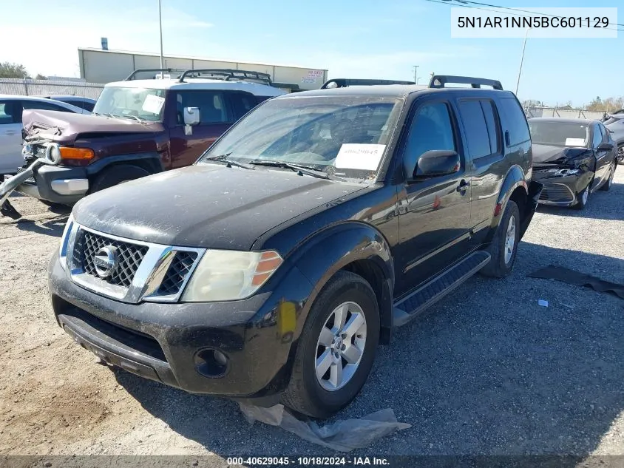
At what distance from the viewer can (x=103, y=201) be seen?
295 cm

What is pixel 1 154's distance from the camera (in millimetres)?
8910

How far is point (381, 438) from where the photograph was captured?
2744 millimetres

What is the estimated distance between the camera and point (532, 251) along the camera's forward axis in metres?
6.38

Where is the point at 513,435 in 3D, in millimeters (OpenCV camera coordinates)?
(1153, 1155, 2811)

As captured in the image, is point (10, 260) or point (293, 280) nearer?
point (293, 280)

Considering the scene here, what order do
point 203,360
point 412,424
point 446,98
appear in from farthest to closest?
point 446,98
point 412,424
point 203,360

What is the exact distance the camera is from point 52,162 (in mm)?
6009

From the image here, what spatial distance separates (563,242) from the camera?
688cm

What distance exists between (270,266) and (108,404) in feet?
4.88

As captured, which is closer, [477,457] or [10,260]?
[477,457]

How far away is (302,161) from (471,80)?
2.43m

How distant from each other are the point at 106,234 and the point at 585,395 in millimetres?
3132

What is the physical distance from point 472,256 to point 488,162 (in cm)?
88

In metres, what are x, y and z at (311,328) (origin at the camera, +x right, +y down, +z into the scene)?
(0.00, 0.49, 2.53)

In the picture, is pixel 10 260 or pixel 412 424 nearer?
pixel 412 424

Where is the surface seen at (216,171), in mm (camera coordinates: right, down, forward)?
(-698, -458, 3580)

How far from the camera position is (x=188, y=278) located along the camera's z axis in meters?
2.35

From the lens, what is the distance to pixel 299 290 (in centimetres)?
240

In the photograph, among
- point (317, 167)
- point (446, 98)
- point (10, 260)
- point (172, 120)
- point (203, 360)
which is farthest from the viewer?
point (172, 120)

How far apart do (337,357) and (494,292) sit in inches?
107

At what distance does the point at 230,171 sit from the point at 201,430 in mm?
1747

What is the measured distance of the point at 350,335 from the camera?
289cm
